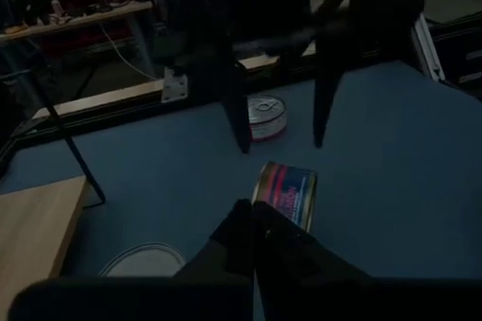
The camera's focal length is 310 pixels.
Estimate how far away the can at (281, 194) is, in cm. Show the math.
Real size ≈ 4.6 cm
Opposite edges: (255, 189), (313, 202)
Size in the image = sqrt((313 - 255)^2 + (202 - 189)^2) = 59 px
Distance = focal length * real size / size in the image = 310 * 4.6 / 59 = 24.2 cm
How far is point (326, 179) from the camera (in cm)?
35.7
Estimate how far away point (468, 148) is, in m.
0.352
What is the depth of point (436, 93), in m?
0.452
